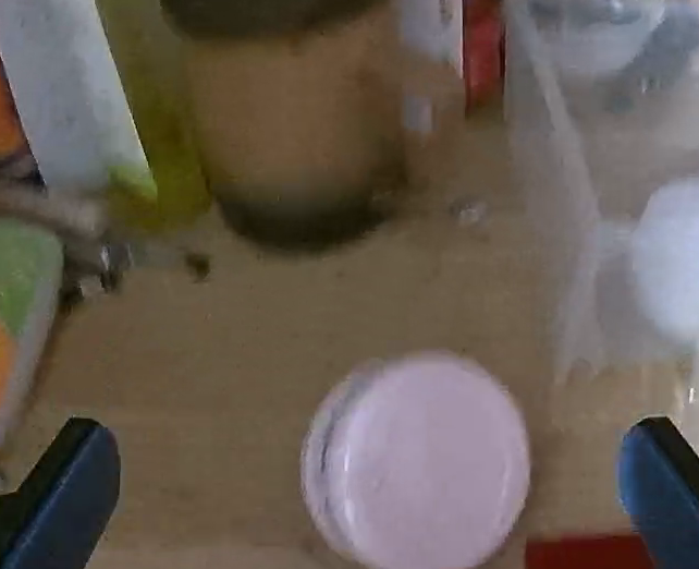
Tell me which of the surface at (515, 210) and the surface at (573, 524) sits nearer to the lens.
The surface at (573, 524)
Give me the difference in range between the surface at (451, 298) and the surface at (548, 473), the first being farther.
5.4 cm
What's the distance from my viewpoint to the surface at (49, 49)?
26.5 cm
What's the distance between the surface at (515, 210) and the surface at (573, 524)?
14.4 cm
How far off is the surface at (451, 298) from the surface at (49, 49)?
20.6 cm
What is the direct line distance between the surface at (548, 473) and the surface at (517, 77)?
16.6 cm
